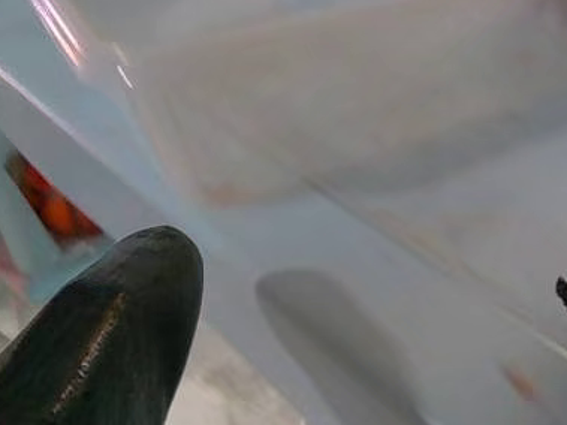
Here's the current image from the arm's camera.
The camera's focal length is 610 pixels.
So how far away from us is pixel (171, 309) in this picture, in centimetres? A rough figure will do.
9
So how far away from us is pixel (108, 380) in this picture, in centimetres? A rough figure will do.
7
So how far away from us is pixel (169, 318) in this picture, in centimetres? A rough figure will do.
9
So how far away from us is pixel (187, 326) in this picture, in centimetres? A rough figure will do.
10
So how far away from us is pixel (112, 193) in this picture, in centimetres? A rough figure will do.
17
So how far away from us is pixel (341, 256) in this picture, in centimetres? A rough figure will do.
14
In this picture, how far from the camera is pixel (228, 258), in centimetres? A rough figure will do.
14
